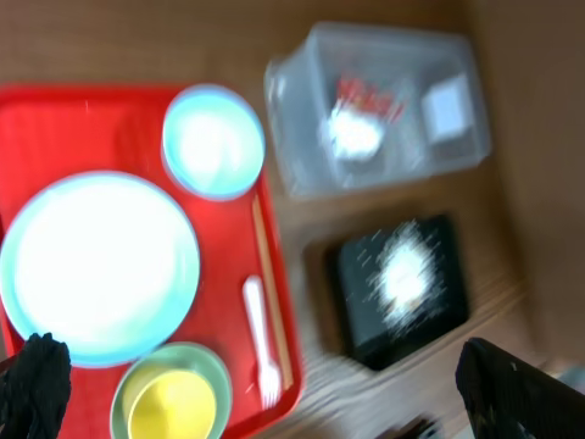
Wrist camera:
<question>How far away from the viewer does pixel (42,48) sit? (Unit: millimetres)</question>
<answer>The depth is 378 mm.</answer>
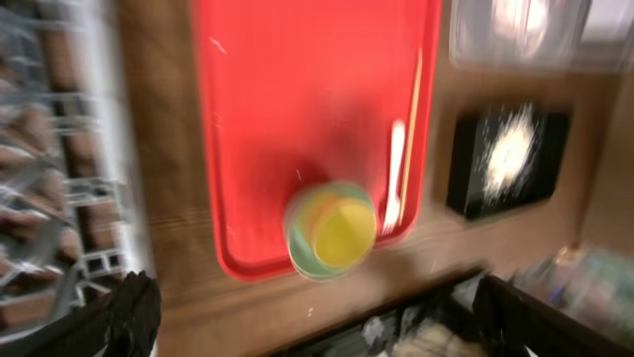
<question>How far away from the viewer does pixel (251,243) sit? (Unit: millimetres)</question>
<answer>The depth is 383 mm.</answer>
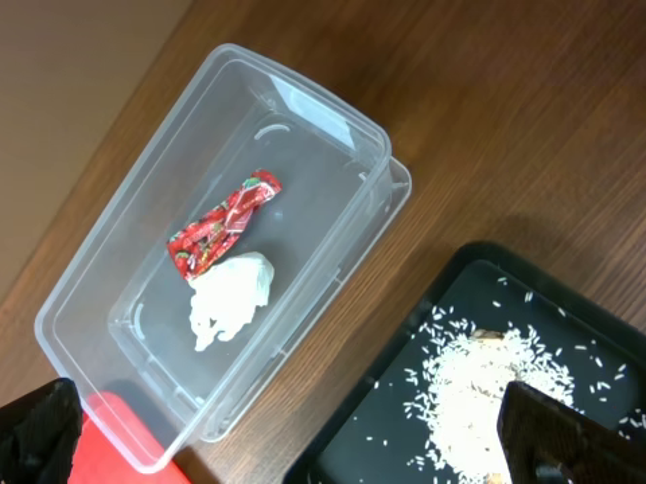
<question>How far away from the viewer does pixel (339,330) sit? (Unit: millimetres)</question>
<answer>The depth is 397 mm.</answer>
